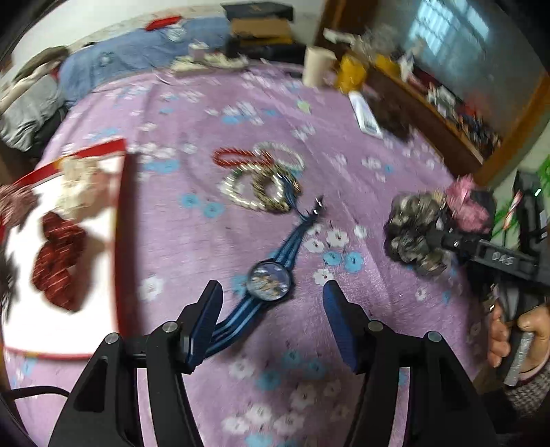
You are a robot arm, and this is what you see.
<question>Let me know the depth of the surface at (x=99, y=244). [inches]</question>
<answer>Its depth is about 6.5 in.</answer>
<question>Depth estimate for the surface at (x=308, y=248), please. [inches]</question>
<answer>I'd estimate 8.5 in.</answer>
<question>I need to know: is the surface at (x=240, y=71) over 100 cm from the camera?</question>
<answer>no</answer>
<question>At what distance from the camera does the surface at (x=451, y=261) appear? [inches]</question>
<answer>About 9.7 in from the camera.</answer>
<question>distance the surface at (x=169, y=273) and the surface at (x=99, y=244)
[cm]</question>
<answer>Just about 9.1 cm.</answer>
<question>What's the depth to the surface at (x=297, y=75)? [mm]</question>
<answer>I'd say 467 mm.</answer>
